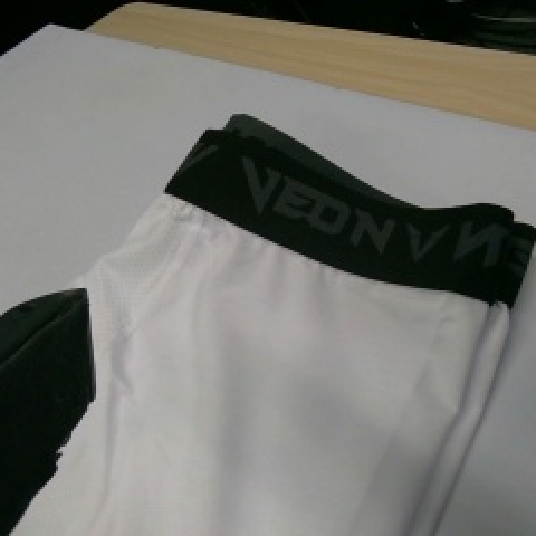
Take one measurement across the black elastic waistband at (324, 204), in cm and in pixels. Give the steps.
Real size ≈ 14.6 cm
Opposite edges: (189, 157), (524, 274)
Size in the image = √((524 − 189)² + (274 − 157)²) = 355 px
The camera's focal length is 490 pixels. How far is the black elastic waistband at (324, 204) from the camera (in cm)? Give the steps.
Depth = focal length × real size ÷ size in the image = 490 × 14.6 ÷ 355 = 20.2 cm
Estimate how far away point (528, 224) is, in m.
0.187
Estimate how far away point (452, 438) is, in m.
0.156
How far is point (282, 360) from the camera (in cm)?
19.1
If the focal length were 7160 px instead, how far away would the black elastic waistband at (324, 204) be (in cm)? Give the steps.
Depth = focal length × real size ÷ size in the image = 7160 × 14.6 ÷ 355 = 294.5 cm
